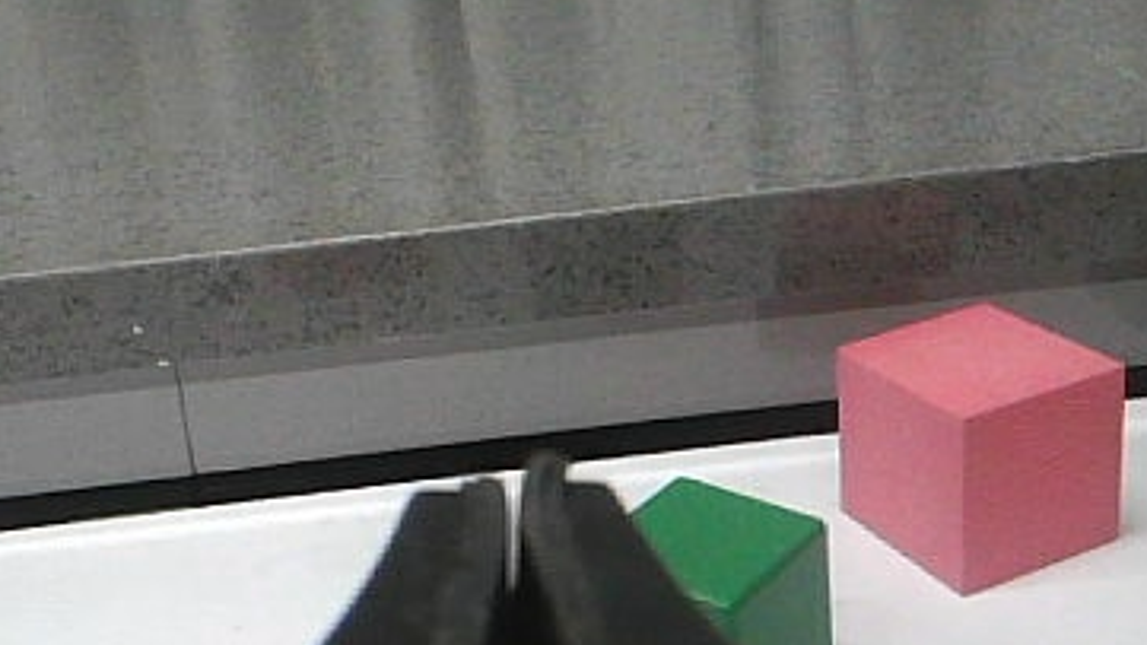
If a robot used the pink block near (983, 424)'s position as its estimate of where the green cube near (748, 557) is, which way would that estimate be off in the image, right or left? Right.
Which side of the frame, left or right, holds the green cube near (748, 557)? Right.
For someone standing in front of the camera and facing it, is the pink block near (983, 424) to their right or left? Left.
